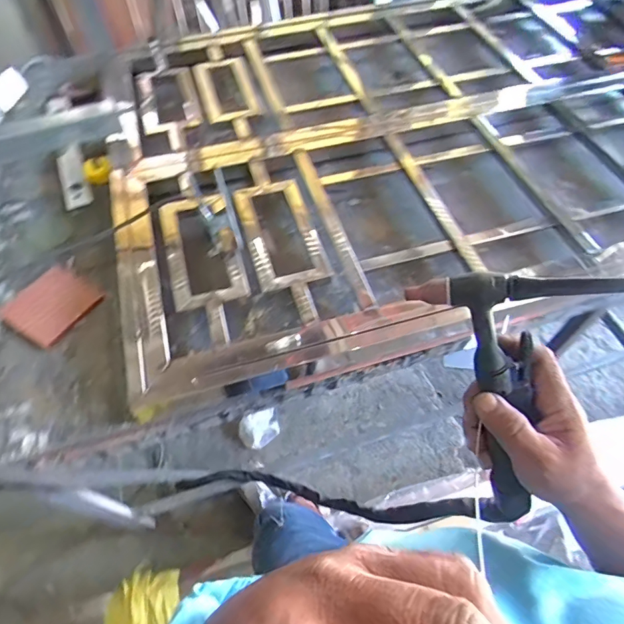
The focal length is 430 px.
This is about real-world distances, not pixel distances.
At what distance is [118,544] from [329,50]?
1481 mm

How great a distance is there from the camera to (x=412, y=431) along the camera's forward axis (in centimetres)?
133.9

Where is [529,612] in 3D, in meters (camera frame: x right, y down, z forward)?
(0.145, 0.201, 0.278)

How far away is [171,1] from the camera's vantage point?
1.932 m

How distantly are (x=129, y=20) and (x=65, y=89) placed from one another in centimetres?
114.1

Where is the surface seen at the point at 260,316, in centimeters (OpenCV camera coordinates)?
(-9.3, 1.0, 77.5)

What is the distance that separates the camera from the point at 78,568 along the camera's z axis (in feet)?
3.780

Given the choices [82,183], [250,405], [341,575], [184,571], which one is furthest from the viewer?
[184,571]

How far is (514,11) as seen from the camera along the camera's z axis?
1340mm

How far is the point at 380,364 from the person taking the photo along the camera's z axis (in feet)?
2.491

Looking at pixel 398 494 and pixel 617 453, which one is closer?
pixel 398 494

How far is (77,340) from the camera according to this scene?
0.732m

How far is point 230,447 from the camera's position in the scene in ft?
4.206

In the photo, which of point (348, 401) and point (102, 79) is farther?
point (348, 401)

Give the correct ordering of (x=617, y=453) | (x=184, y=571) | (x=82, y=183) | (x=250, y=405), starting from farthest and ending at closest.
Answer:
(x=617, y=453), (x=184, y=571), (x=82, y=183), (x=250, y=405)

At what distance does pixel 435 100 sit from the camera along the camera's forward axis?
42.81 inches

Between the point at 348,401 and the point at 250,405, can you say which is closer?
the point at 250,405

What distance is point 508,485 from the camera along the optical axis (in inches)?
14.12

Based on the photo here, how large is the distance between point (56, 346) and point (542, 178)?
3.318 ft

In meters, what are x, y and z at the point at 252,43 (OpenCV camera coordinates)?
(-0.151, -0.677, 1.128)

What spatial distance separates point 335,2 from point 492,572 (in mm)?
2449

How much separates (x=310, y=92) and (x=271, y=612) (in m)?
1.262

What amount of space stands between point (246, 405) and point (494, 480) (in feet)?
1.459
